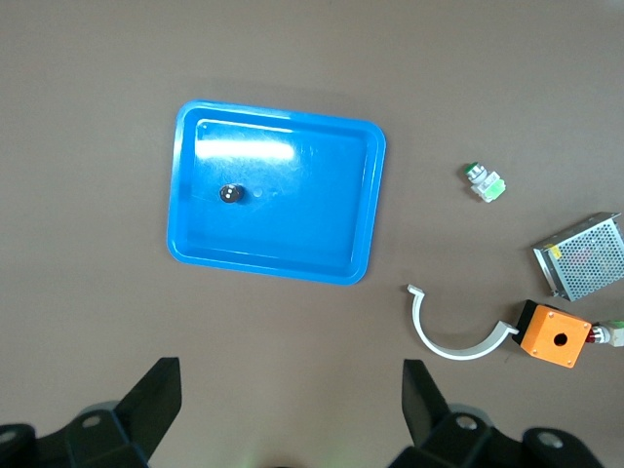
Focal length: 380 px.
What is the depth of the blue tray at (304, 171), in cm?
61.2
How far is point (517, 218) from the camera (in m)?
0.627
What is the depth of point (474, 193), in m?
0.623
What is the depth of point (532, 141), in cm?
60.7
